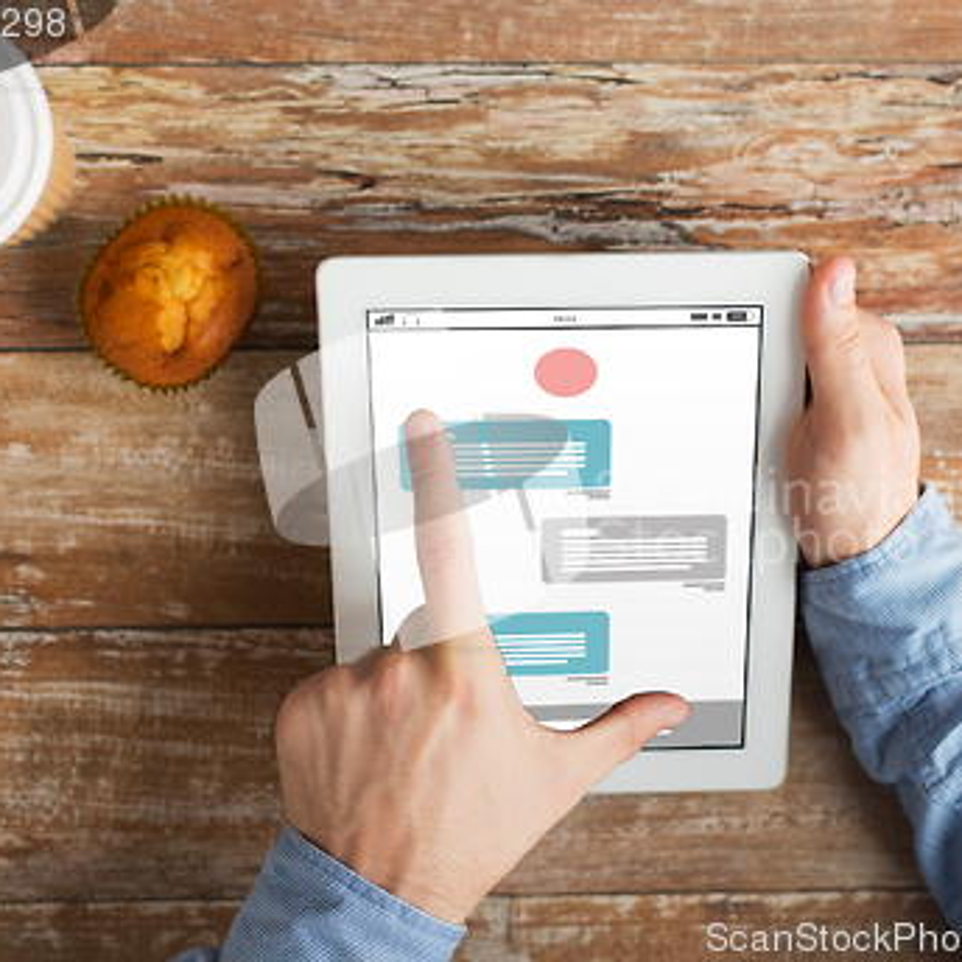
Input: Estimate how far from the lens the muffin is. Measure in cm. Just the number.
Output: 42
Input: Compute the depth of pixel (275, 177) in camera coordinates. Measure in cm. Just the number.
Output: 47
Input: How far back from the lens is the tablet computer? Measure in cm. Just the number.
Output: 45
Input: Tell me the distance from the viewpoint to pixel (392, 513). Measure in cm. Just the number.
Output: 45
Input: For this image, is pixel (759, 692) less than 60 centimeters away from the camera? (yes/no)
Output: yes
Input: What's the distance to pixel (9, 708) from the camera position? Measure in cm. Just the number.
Output: 49
Input: Can you estimate how far the muffin at (171, 295) is from the tablet computer at (583, 476)? Measure in cm. Just the number.
Output: 17
